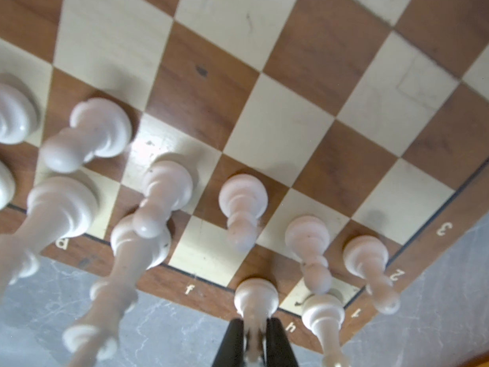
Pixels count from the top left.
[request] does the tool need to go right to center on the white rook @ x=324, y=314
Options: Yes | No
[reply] Yes
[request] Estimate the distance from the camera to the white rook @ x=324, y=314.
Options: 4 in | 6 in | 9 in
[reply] 4 in
